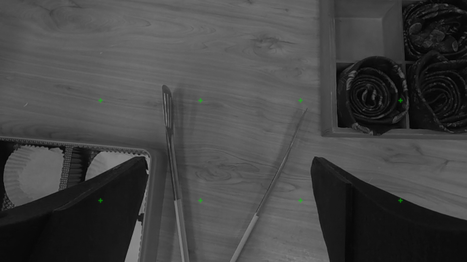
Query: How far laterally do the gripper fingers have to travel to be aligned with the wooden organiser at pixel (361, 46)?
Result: right: 17.4 centimetres
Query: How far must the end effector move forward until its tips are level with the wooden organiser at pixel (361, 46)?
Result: 26.3 centimetres
